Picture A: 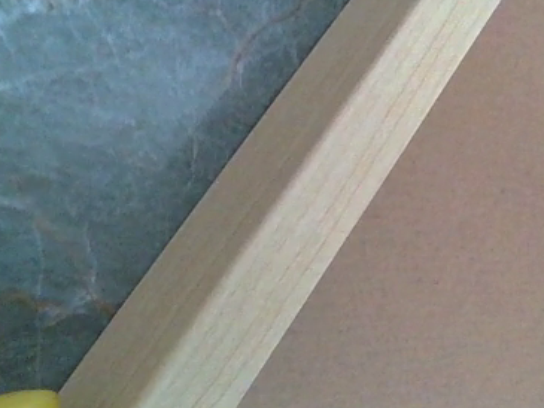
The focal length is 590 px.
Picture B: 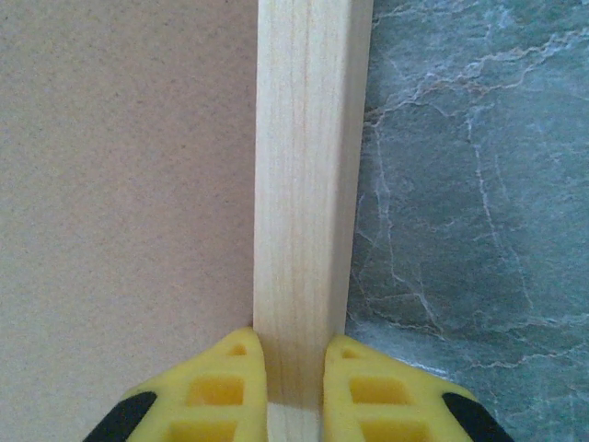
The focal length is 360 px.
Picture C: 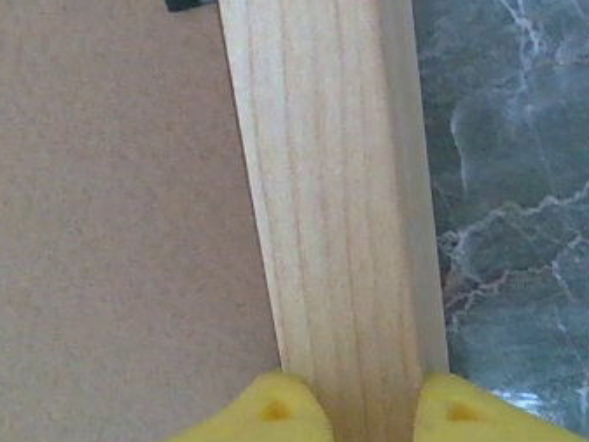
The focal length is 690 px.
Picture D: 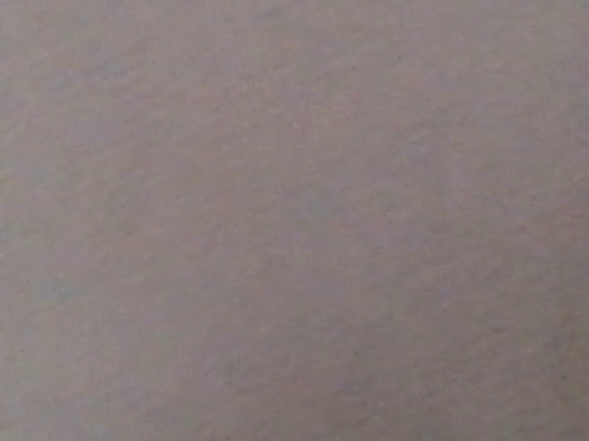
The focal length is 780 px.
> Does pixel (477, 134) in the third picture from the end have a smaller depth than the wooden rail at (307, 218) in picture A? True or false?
true
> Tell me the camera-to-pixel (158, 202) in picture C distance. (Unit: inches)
~4.9 inches
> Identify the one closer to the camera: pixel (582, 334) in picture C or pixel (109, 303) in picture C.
pixel (582, 334) in picture C
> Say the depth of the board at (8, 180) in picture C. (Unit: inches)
~5.2 inches
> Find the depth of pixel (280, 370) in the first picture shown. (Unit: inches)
~5.6 inches
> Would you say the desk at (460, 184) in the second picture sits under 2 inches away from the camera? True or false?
false
